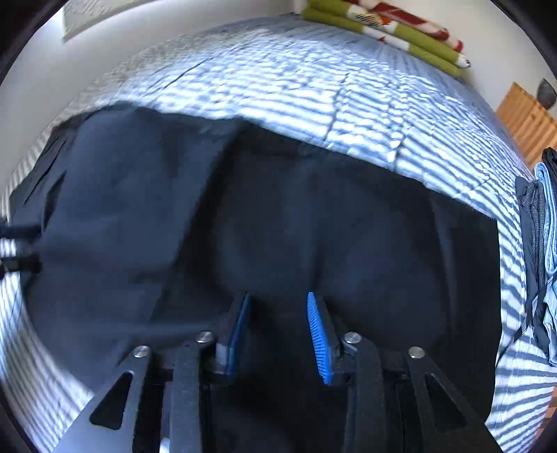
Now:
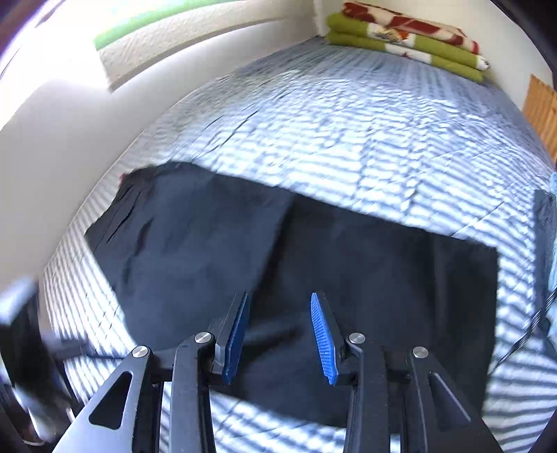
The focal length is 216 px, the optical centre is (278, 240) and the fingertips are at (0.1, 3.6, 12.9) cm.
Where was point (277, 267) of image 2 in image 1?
[217, 213]
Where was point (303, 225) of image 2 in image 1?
[254, 160]
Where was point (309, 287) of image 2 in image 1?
[269, 243]
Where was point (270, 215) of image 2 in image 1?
[207, 147]
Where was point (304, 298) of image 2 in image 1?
[263, 259]
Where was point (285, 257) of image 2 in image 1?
[229, 198]
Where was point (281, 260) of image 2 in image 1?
[223, 202]
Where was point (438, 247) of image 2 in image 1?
[438, 208]
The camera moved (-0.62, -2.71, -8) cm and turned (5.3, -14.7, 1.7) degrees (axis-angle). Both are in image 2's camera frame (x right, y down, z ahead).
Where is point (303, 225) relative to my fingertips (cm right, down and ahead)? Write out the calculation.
Match in image 1: (254, 160)
Lens distortion: small
Corrected for the turn = (254, 160) rotated by (-5.3, 14.7, -1.7) degrees = (308, 182)
Disparity in y = 182 − 225 = -43 px
Pixels from centre = 182 − 240 = -58 px
Depth = (focal length × move down − pixels from centre × move ahead) ÷ disparity = (216 × (-2.71) − (-58) × (-8)) ÷ (-43) = (-585.36 − 464) ÷ (-43) = -1049.36 ÷ (-43) = 24.4 cm
Right of the camera = (x − centre x) × depth ÷ focal length = (303 − 278) × 24.4 ÷ 216 = 2.8 cm
Down from the camera = (y − centre y) × depth ÷ focal length = (225 − 240) × 24.4 ÷ 216 = -1.7 cm
From the fingertips = (right, down, depth) − fingertips = (2.8, -1.7, 24.4) − (0.1, 3.6, 12.9) = (2.7, -5.3, 11.5) cm
Between the fingers? no
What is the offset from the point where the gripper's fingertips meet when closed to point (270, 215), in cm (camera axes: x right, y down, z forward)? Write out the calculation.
Match in image 1: (207, 147)
Lens distortion: too large to triangulate
Depth by eye ≈ 25.5 cm
Right of the camera ≈ -0.9 cm
Down from the camera ≈ -3.1 cm
From the fingertips = (right, down, depth) − fingertips = (-0.9, -3.1, 25.5) − (0.1, 3.6, 12.9) = (-1.0, -6.7, 12.6) cm
Between the fingers? no
